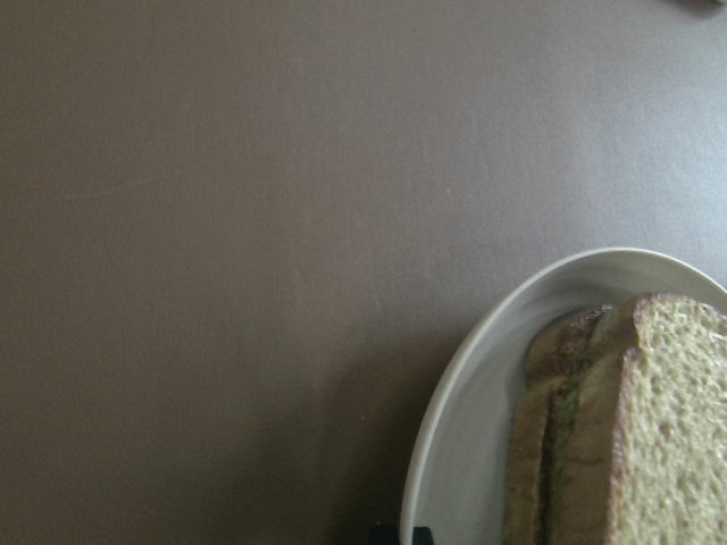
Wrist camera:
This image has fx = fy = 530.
### If I'm looking through this camera, how far away is point x=141, y=210? No need to be exact.
16 centimeters.

### Is point x=261, y=82 or is point x=708, y=110 the farther one from the camera?
Point x=708, y=110.

### How far away does point x=372, y=510 sit from the point where this was shot? No need to be exact.
17 centimeters.

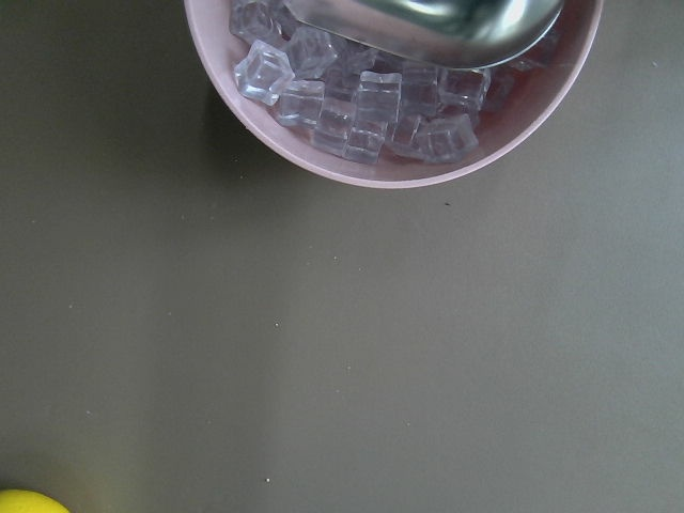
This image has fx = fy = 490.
### If I'm looking through this camera, how far away is point x=437, y=417? No need to be exact.
35 centimeters.

### Is point x=662, y=166 or is point x=409, y=47 the farther one from the camera?
Point x=662, y=166.

### How far away does point x=238, y=481 sit from the point where this was shot? No need to be exact.
36 centimeters.

